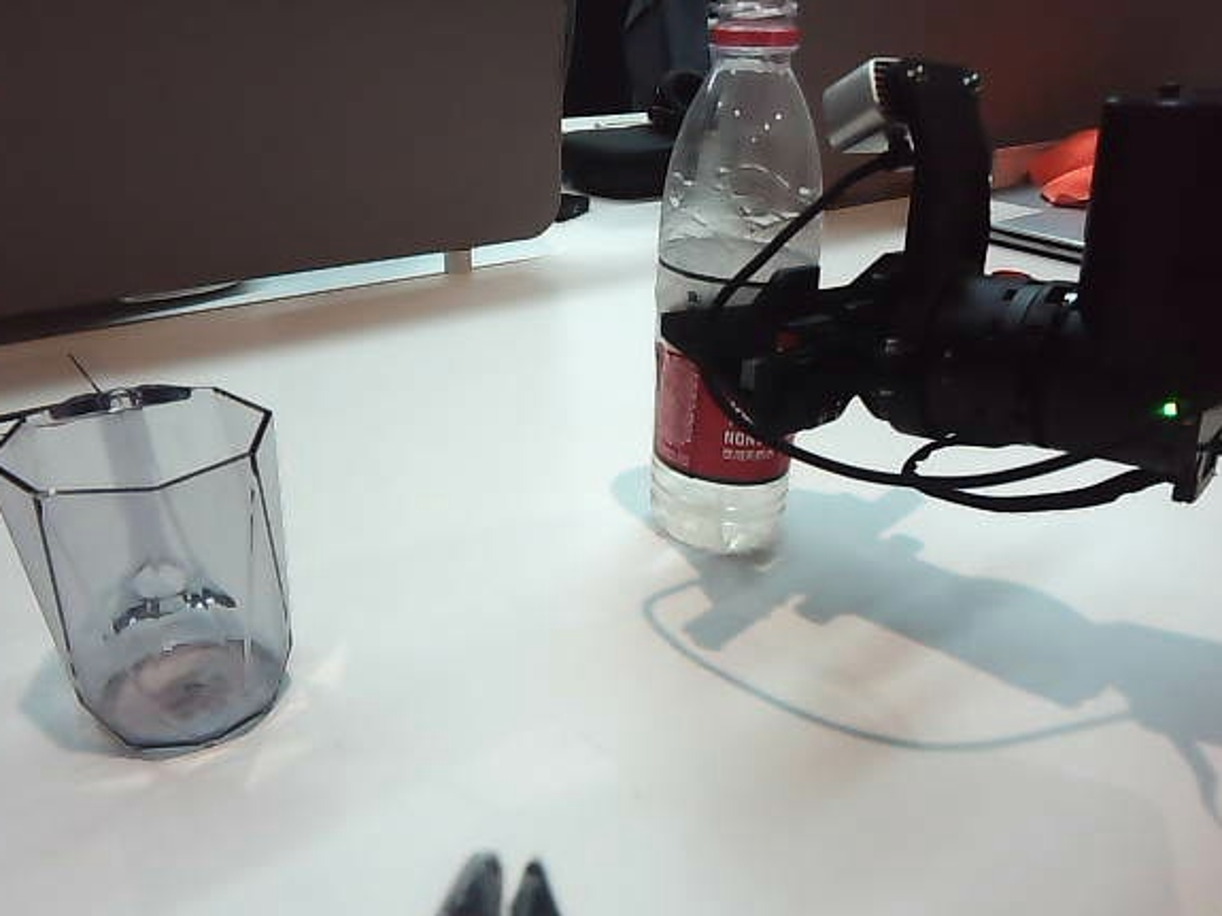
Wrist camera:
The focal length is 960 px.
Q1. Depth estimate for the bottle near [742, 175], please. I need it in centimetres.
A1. 36.0

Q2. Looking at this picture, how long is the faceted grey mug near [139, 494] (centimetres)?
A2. 12.3

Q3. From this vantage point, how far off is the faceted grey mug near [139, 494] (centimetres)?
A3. 27.1

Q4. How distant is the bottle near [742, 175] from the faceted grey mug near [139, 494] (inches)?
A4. 9.3

